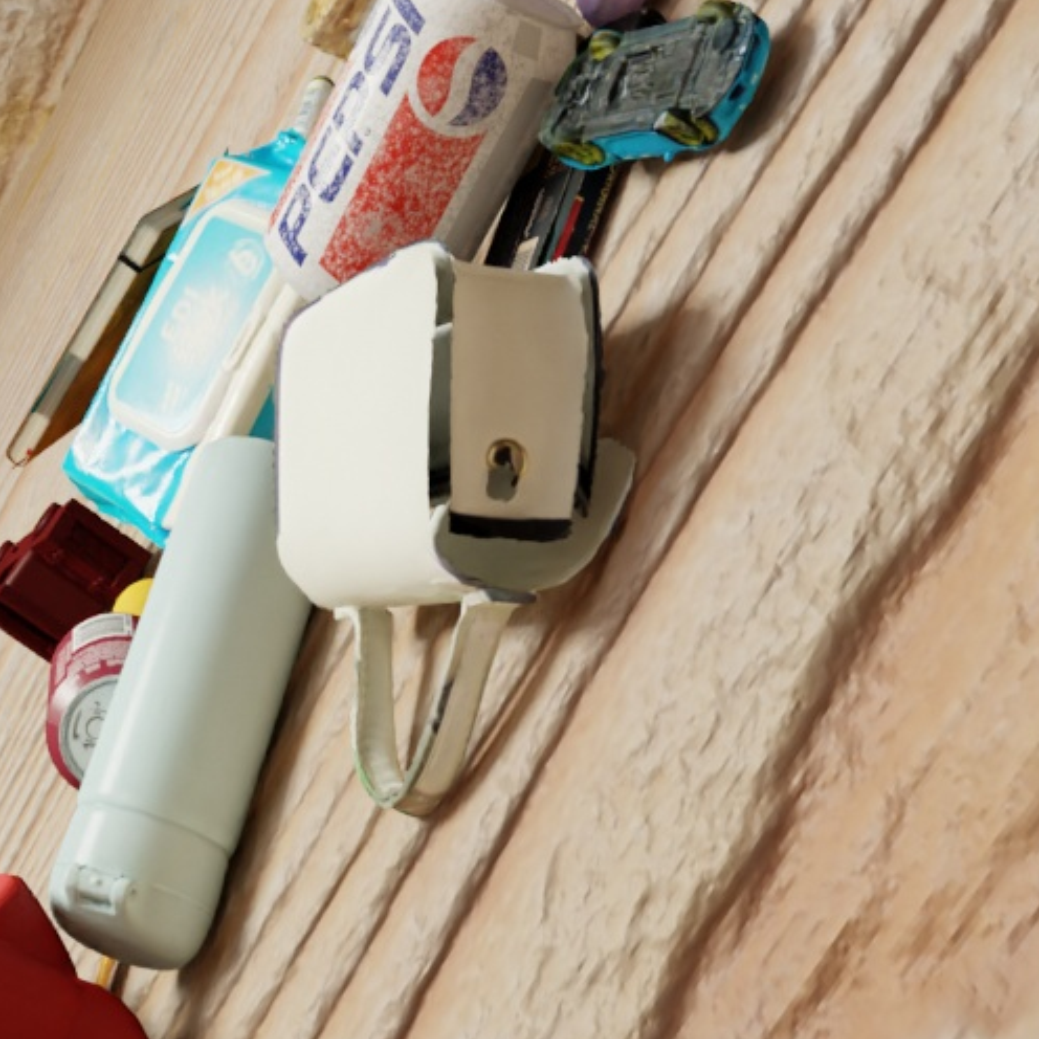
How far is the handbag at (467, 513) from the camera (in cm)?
62.8
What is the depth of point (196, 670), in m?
0.735
